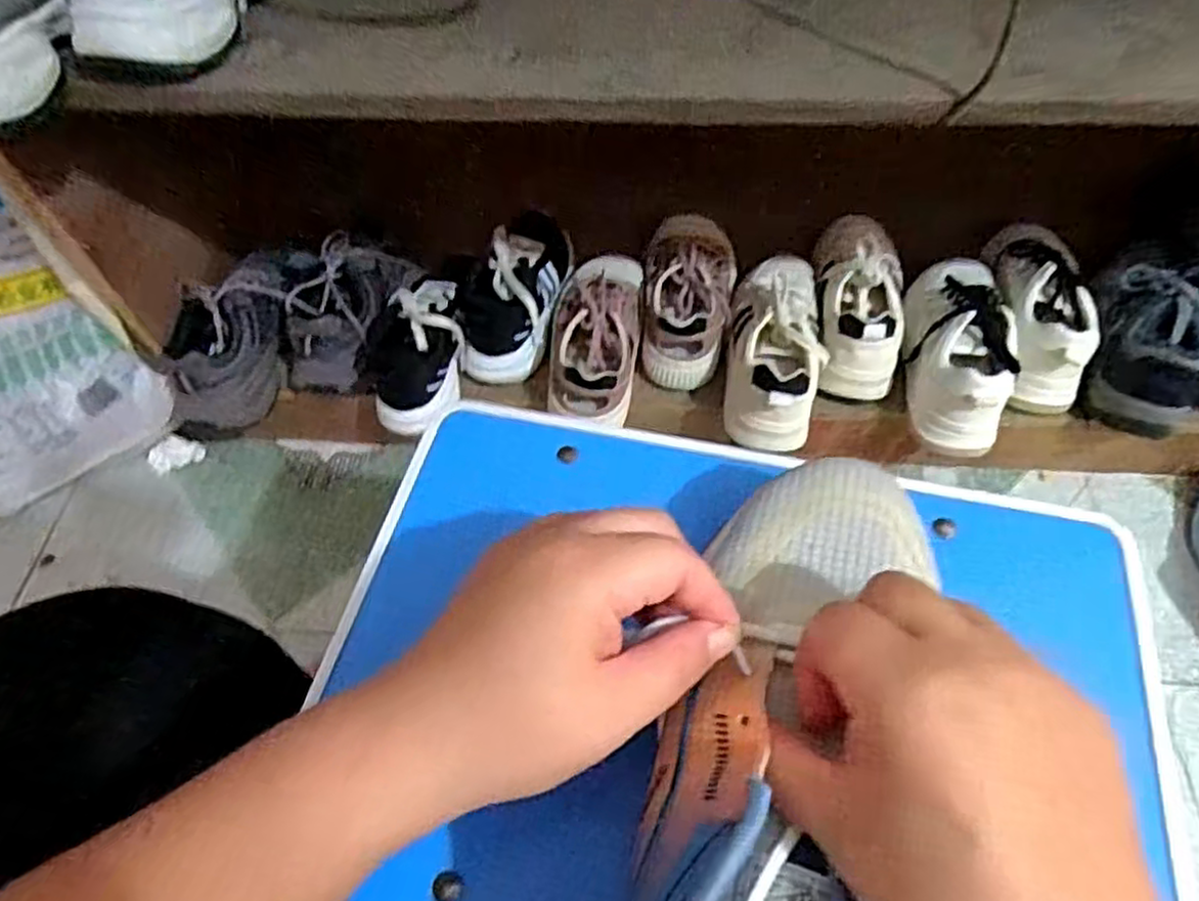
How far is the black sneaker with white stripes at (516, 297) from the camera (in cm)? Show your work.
Edges: (540, 210), (482, 384)
Actual size across the view ~ 20.8 cm
Size in pixels = sqrt((540 - 482)**2 + (384 - 210)**2) = 183 px
Focal length ~ 720 px
Distance from the camera = focal length * actual size / size in pixels = 720 * 20.8 / 183 = 81.8 cm
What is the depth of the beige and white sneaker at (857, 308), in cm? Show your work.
Edges: (855, 214), (864, 402)
Actual size across the view ~ 20.6 cm
Size in pixels = sqrt((864 - 855)**2 + (402 - 214)**2) = 188 px
Distance from the camera = focal length * actual size / size in pixels = 720 * 20.6 / 188 = 78.9 cm
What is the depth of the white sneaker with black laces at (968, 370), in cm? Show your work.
Edges: (953, 258), (969, 456)
Actual size across the view ~ 21.0 cm
Size in pixels = sqrt((969 - 953)**2 + (456 - 258)**2) = 199 px
Distance from the camera = focal length * actual size / size in pixels = 720 * 21.0 / 199 = 76.0 cm
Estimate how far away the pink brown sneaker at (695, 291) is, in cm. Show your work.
Edges: (691, 213), (684, 391)
Actual size across the view ~ 20.2 cm
Size in pixels = sqrt((691 - 684)**2 + (391 - 213)**2) = 178 px
Distance from the camera = focal length * actual size / size in pixels = 720 * 20.2 / 178 = 81.7 cm
